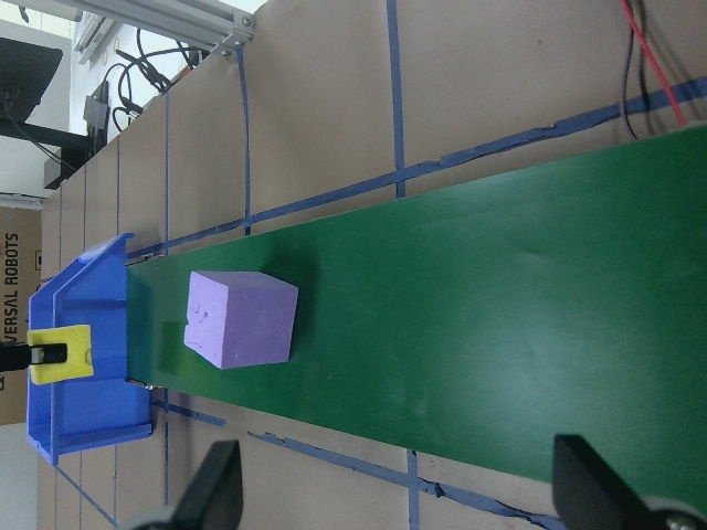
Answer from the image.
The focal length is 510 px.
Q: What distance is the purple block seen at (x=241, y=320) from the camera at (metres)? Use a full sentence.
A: The purple block seen at (x=241, y=320) appears at a camera distance of 0.368 m.
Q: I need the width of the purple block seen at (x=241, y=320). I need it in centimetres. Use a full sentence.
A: The width of the purple block seen at (x=241, y=320) is 8.7 cm.
